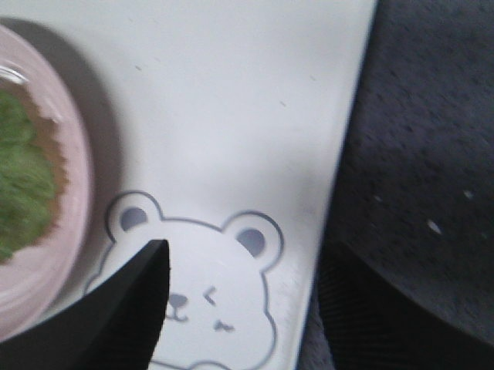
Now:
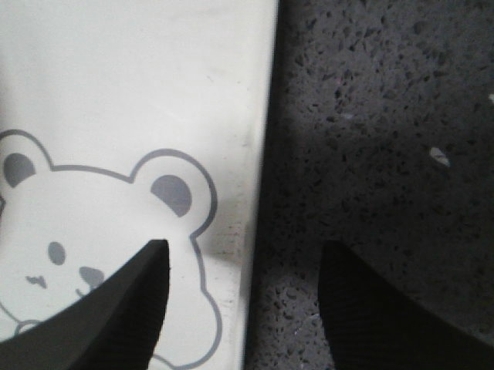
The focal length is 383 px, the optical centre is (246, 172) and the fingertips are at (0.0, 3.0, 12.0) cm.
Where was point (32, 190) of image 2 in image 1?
[141, 235]
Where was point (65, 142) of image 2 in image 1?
[175, 202]
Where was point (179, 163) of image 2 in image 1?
[259, 220]
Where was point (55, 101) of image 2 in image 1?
[173, 173]
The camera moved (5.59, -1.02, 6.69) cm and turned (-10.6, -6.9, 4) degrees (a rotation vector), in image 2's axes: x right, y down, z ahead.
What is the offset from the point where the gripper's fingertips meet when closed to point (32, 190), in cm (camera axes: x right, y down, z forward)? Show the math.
Match in image 1: (141, 235)
Lens distortion: small
With the camera's turn undone = (141, 235) rotated by (10.6, 6.9, -4) degrees = (192, 168)
Disparity in x = 192 − 32 = 160 px
Pixels from centre = 192 − 246 = -54 px
Depth = (focal length × move right − pixels from centre × move ahead) / disparity = (383 × 5.59 − (-54) × 6.69) / 160 = (2140.97 − (-361.26)) / 160 = 2502.23 / 160 = 15.6 cm
Right of the camera = (x − centre x) × depth / focal length = (32 − 246) × 15.6 / 383 = -8.7 cm
Down from the camera = (y − centre y) × depth / focal length = (190 − 172) × 15.6 / 383 = 0.7 cm
From the fingertips = (right, down, depth) − fingertips = (-8.7, 0.7, 15.6) − (0.0, 3.0, 12.0) = (-8.7, -2.3, 3.6) cm
Is that point where the fingertips would close? no
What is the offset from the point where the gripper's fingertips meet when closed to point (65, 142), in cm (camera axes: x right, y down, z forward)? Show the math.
Match in image 1: (175, 202)
Lens distortion: small
With the camera's turn undone = (175, 202) rotated by (10.6, 6.9, -4) degrees = (222, 134)
Disparity in x = 222 − 65 = 157 px
Pixels from centre = 222 − 246 = -24 px
Depth = (focal length × move right − pixels from centre × move ahead) / disparity = (383 × 5.59 − (-24) × 6.69) / 157 = (2140.97 − (-160.56)) / 157 = 2301.53 / 157 = 14.7 cm
Right of the camera = (x − centre x) × depth / focal length = (65 − 246) × 14.7 / 383 = -6.9 cm
Down from the camera = (y − centre y) × depth / focal length = (142 − 172) × 14.7 / 383 = -1.2 cm
From the fingertips = (right, down, depth) − fingertips = (-6.9, -1.2, 14.7) − (0.0, 3.0, 12.0) = (-6.9, -4.2, 2.7) cm
Is that point where the fingertips would close? no
